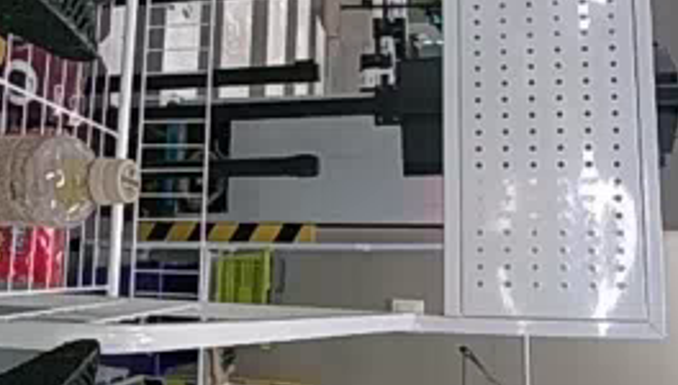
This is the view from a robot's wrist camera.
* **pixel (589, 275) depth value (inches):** 20.2
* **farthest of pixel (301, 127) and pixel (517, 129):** pixel (301, 127)
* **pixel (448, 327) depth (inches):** 20.4
